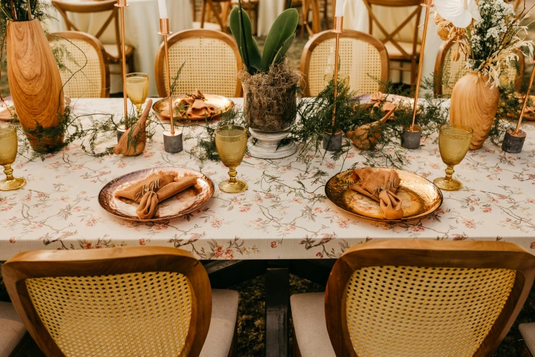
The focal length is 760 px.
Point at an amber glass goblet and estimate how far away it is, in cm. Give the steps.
Pixel: (452, 152)
Endpoints: (446, 190), (457, 124)
Size in pixels = √((457 - 446)² + (190 - 124)²) = 67 px
Real size ≈ 18.2 cm
Depth = focal length · real size / size in pixels = 760 · 18.2 / 67 = 206.4 cm
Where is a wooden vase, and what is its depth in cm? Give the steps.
Pixel: (35, 85)
Endpoints: (22, 22), (48, 152)
Size in pixels = √((48 - 22)² + (152 - 22)²) = 133 px
Real size ≈ 37.9 cm
Depth = focal length · real size / size in pixels = 760 · 37.9 / 133 = 216.6 cm
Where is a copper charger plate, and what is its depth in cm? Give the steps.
Pixel: (370, 210)
Endpoints: (326, 195), (441, 199)
Size in pixels = √((441 - 326)² + (199 - 195)²) = 115 px
Real size ≈ 30.5 cm
Depth = focal length · real size / size in pixels = 760 · 30.5 / 115 = 201.6 cm
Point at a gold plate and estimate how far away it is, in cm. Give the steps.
Pixel: (167, 206)
Endpoints: (98, 199), (213, 192)
Size in pixels = √((213 - 98)² + (199 - 192)²) = 115 px
Real size ≈ 30.3 cm
Depth = focal length · real size / size in pixels = 760 · 30.3 / 115 = 200.2 cm
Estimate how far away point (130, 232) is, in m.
1.897
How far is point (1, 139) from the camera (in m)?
2.015
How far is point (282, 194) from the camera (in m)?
2.060
